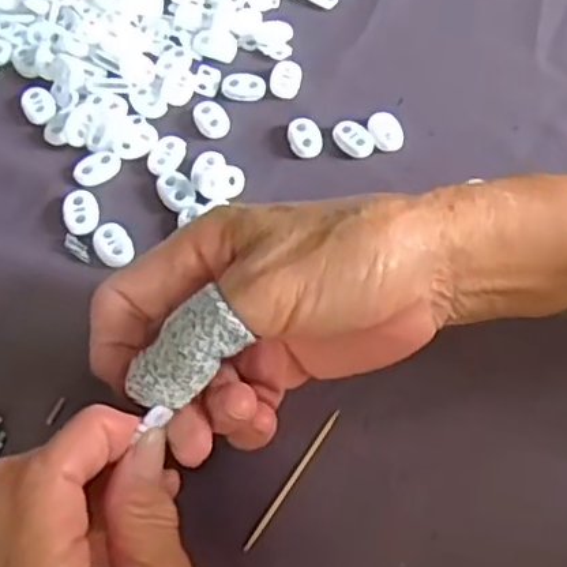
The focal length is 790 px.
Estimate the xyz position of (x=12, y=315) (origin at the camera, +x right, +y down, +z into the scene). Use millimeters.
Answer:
(-115, 13, 347)

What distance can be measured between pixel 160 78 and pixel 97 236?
98 mm

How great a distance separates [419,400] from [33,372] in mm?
158

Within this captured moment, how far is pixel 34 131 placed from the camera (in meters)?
0.398

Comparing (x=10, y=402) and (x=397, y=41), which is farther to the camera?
(x=397, y=41)

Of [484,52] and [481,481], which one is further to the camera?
[484,52]

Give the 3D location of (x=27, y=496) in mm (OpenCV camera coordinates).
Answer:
(-71, 59, 231)

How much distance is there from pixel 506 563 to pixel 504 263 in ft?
0.356

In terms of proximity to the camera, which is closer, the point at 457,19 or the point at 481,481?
the point at 481,481

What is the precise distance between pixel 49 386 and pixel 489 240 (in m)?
0.186

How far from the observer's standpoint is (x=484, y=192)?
27.7 centimetres

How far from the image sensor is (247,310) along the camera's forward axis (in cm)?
25.6

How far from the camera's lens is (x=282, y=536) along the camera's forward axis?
0.984 ft

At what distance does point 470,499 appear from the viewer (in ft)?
0.987

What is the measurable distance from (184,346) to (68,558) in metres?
0.069

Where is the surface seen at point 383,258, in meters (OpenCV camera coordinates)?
(0.033, -0.008, 0.259)

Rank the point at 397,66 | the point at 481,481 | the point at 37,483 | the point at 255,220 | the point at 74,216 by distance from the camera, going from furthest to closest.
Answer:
the point at 397,66, the point at 74,216, the point at 481,481, the point at 255,220, the point at 37,483

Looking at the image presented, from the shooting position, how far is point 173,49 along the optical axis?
41.5 centimetres

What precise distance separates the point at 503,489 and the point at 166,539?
130mm

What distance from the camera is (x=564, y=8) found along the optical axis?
42.4 cm

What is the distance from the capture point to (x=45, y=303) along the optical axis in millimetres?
349

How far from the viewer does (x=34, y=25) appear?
0.425m

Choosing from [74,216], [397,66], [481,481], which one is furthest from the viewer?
[397,66]
